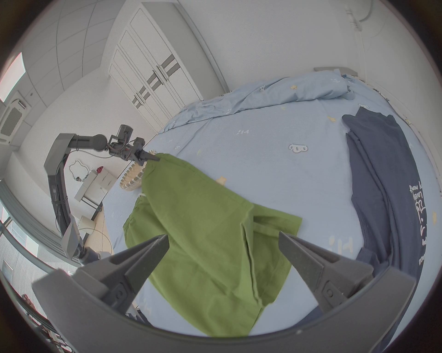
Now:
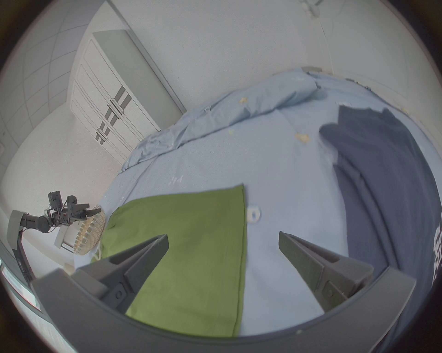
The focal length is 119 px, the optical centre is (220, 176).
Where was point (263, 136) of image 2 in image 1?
[307, 114]
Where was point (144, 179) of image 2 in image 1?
[203, 132]
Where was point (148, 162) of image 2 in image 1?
[201, 122]
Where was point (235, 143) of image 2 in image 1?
[288, 115]
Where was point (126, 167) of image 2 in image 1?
[170, 127]
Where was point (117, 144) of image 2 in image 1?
[155, 109]
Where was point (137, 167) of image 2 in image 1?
[187, 126]
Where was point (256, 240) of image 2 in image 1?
[306, 156]
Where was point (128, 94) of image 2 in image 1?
[176, 63]
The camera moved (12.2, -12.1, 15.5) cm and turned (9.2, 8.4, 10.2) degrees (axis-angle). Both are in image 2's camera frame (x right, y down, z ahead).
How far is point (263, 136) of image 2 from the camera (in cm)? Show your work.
Match in image 1: (307, 114)
Lens distortion: too large to triangulate
Estimated depth: about 27.8 cm
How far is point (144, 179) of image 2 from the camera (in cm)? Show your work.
Match in image 1: (203, 132)
Lens distortion: too large to triangulate
Estimated depth: about 47.2 cm
